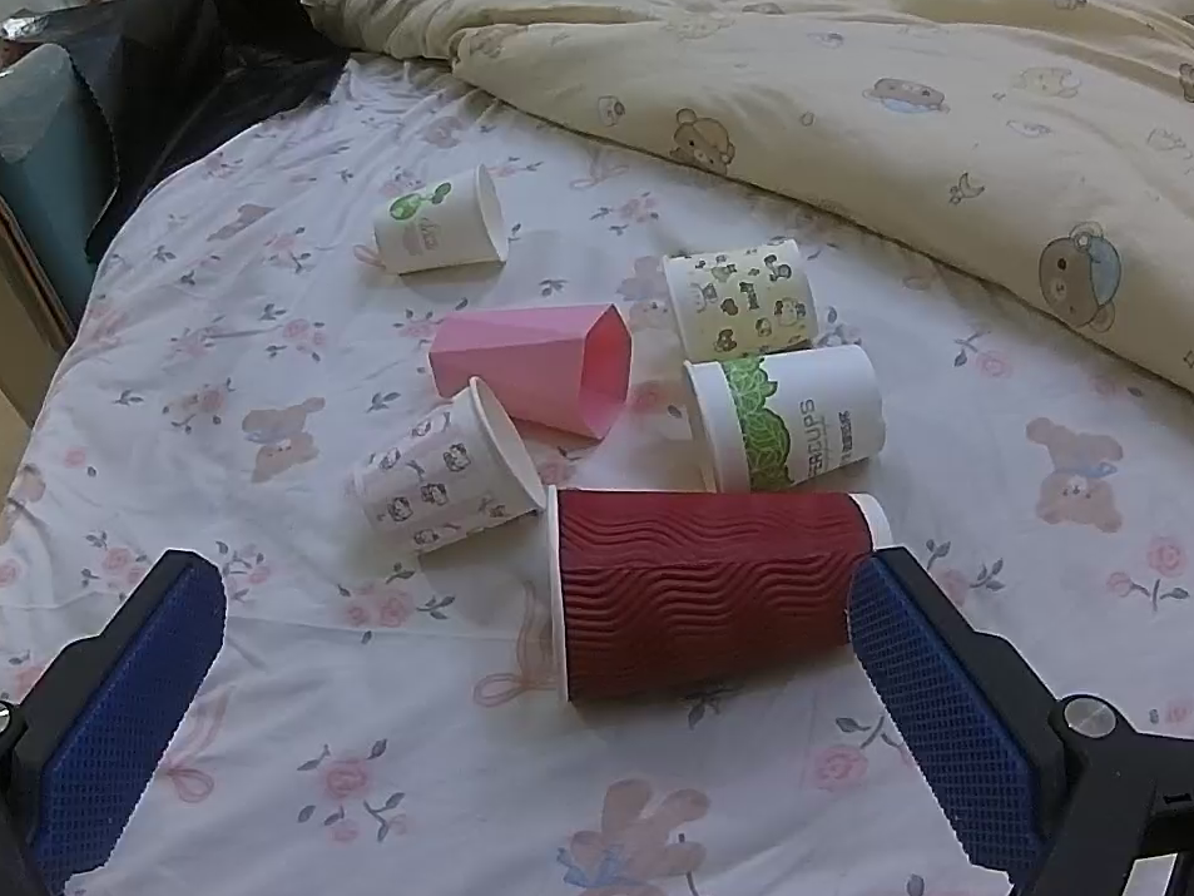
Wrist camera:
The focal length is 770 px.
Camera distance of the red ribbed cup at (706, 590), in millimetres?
251 millimetres.

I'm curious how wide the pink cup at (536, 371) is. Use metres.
Roughly 0.060 metres.

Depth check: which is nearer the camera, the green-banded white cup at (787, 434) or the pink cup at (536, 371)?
The green-banded white cup is the nearer one.

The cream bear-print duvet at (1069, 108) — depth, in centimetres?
Approximately 40.4 centimetres.

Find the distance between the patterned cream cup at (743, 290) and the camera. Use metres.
I'd estimate 0.372 metres.

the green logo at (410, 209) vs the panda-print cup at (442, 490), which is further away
Probably the green logo.

